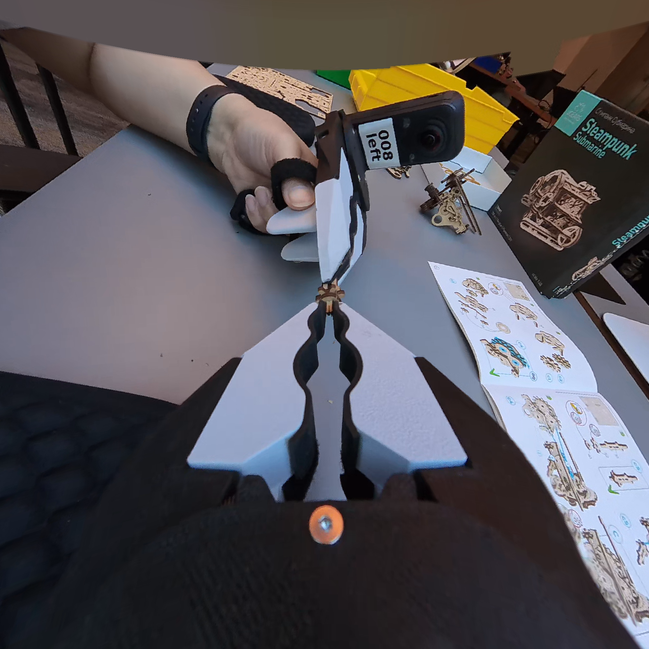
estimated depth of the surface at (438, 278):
12.3 inches.
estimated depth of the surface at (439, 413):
2.9 inches.
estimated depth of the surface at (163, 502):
2.3 inches.
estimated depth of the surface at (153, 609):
1.7 inches.
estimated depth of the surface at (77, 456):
4.7 inches.
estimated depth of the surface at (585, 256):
12.4 inches.
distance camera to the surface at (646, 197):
10.6 inches.
